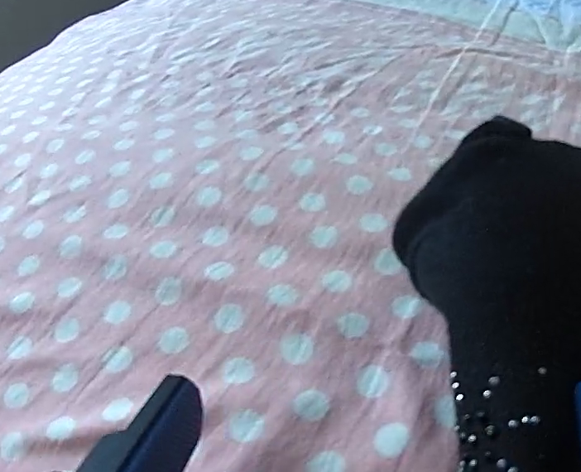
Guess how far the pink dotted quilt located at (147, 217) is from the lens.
Approx. 7.7 in
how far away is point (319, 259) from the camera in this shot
Approx. 6.9 in
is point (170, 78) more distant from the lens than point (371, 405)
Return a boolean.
True
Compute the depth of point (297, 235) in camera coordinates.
Approx. 7.2 in
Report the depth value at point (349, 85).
Approx. 10.4 in
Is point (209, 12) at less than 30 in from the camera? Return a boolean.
True
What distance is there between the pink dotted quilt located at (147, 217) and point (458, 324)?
Approx. 5.1 in
